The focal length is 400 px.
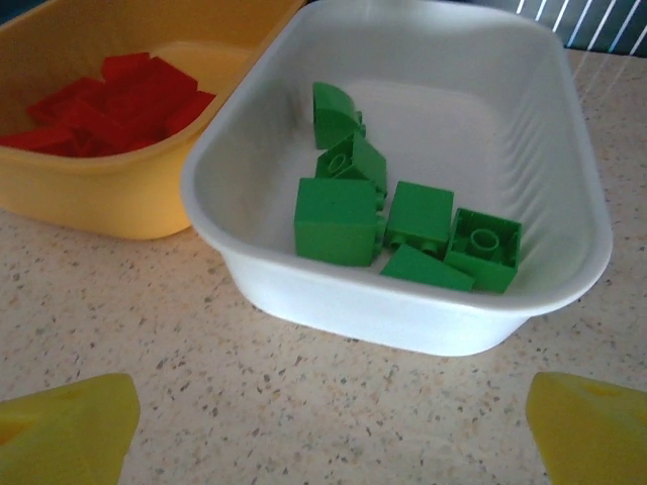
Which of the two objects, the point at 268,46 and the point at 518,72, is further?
the point at 518,72

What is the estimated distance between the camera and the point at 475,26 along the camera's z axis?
0.884 feet

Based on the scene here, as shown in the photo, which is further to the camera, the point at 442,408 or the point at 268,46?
the point at 268,46

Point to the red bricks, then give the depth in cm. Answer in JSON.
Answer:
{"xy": [111, 101], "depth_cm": 22.4}

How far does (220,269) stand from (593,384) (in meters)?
0.17

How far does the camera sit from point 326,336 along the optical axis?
0.601 ft

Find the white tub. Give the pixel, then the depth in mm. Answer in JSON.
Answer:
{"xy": [404, 313], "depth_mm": 136}

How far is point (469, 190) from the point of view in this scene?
0.792 ft

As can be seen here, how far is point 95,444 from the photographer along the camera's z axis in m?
0.08

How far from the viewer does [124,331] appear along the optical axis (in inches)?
7.24

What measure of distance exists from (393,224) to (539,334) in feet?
0.28

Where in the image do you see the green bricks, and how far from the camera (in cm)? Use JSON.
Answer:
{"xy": [339, 221], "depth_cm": 18.5}

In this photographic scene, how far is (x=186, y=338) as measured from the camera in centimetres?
18.2

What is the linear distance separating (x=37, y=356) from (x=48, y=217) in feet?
0.25

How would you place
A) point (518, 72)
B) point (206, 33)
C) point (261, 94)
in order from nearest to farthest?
point (261, 94) < point (518, 72) < point (206, 33)

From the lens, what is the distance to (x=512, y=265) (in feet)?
0.59

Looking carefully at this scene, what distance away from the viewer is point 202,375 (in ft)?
0.56

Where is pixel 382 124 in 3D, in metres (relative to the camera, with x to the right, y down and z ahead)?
(0.041, -0.087, 0.282)

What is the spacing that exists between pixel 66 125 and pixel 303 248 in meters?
0.16

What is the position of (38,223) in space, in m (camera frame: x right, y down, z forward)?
(-0.165, -0.013, 0.226)
